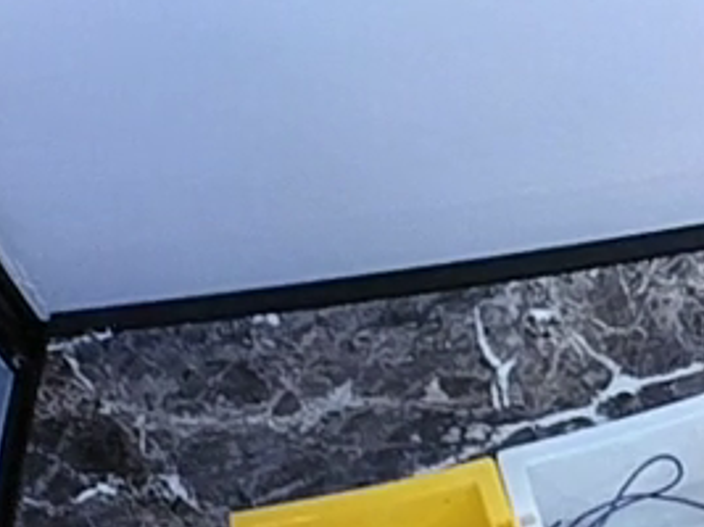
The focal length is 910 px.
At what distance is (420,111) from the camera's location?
49.2 centimetres

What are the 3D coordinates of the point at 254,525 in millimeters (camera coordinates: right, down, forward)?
(-44, 115, 387)

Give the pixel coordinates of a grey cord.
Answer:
(673, 499)

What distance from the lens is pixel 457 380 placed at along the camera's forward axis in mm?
509

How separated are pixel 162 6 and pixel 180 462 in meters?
0.251

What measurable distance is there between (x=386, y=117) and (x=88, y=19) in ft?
0.557

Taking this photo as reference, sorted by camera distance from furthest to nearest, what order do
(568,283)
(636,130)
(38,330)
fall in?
(38,330) → (568,283) → (636,130)

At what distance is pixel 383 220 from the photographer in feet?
1.826

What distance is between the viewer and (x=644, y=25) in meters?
0.447

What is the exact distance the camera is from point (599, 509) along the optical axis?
42.5 centimetres

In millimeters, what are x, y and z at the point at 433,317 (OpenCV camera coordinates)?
(49, 32, 539)

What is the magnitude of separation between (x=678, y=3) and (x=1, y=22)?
35.7 cm

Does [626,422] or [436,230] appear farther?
[436,230]

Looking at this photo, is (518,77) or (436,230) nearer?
(518,77)

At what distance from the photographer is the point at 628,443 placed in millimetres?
384

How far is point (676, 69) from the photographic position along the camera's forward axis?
0.470m

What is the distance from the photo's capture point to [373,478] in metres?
0.480

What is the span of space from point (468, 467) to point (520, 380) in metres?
0.122
